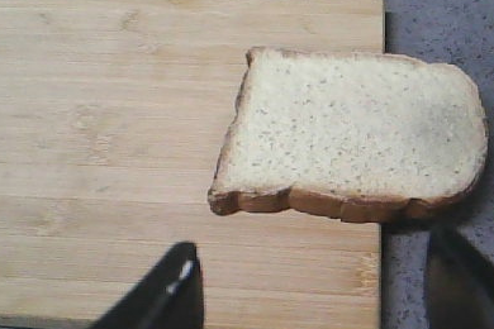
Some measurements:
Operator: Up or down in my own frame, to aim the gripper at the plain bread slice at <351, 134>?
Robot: Down
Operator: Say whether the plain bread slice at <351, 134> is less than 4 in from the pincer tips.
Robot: No
